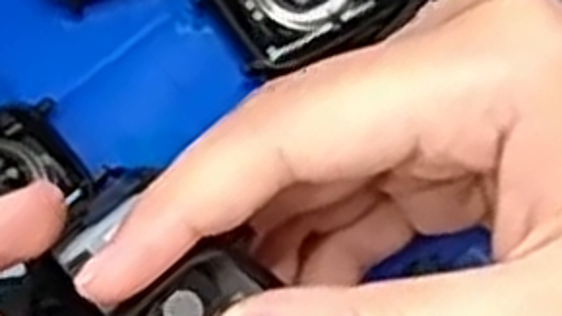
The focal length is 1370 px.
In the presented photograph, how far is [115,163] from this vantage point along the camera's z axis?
31.2cm

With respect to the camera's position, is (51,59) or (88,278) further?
(51,59)

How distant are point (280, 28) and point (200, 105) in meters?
0.026

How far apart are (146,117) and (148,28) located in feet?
0.083

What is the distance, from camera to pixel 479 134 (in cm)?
22.2

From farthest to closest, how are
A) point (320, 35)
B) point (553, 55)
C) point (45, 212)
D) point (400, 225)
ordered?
point (320, 35), point (400, 225), point (45, 212), point (553, 55)

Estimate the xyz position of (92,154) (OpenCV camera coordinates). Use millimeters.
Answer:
(-44, -1, 314)

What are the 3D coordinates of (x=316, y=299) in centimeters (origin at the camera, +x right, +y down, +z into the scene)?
(0.6, 2.4, 22.9)

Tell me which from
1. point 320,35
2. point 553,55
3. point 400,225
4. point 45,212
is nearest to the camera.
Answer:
point 553,55

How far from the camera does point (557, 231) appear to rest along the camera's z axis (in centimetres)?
22.8

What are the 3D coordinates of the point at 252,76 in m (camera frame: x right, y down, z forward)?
(-0.007, -0.019, 0.323)

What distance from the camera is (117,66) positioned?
1.074 feet

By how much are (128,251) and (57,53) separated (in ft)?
0.371

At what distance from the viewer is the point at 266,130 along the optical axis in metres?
0.221

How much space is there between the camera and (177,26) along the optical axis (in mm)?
334

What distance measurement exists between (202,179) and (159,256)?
0.015m

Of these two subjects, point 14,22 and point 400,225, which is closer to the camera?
point 400,225

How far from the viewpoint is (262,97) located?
0.734 feet

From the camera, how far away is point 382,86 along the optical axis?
0.219 metres

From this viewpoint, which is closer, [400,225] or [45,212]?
[45,212]

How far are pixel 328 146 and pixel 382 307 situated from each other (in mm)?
28

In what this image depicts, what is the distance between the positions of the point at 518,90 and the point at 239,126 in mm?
44

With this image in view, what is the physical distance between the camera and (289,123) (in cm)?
22.0
